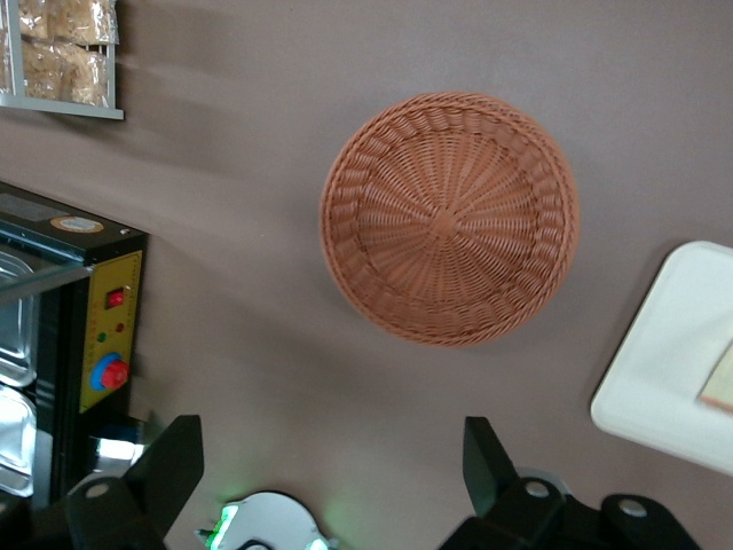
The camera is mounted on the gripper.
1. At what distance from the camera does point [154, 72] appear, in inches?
22.8 in
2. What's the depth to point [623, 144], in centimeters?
49.6 cm
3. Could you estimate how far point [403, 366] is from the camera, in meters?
0.628 m
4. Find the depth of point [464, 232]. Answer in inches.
21.4 in
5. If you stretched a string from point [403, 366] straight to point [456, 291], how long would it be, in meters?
0.137 m
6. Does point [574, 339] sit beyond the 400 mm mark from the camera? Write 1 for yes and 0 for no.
1
